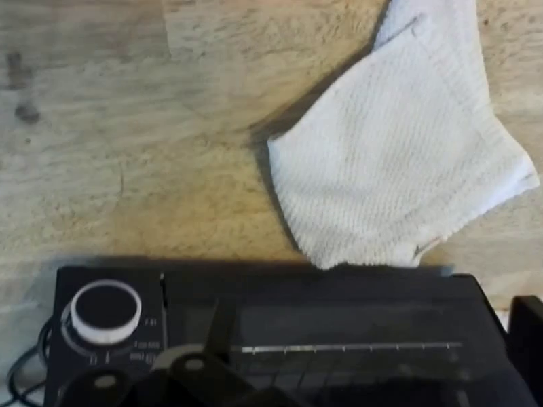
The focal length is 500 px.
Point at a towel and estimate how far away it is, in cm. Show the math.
Pixel: (387, 163)
Edge pixels: (271, 180), (490, 102)
Size in pixels = √((490 − 271)² + (180 − 102)²) = 232 px
Actual size ≈ 16.6 cm
Distance = focal length × actual size / size in pixels = 500 × 16.6 / 232 = 35.8 cm
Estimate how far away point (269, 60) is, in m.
0.303
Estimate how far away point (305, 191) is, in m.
0.371
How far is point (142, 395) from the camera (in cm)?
11.0
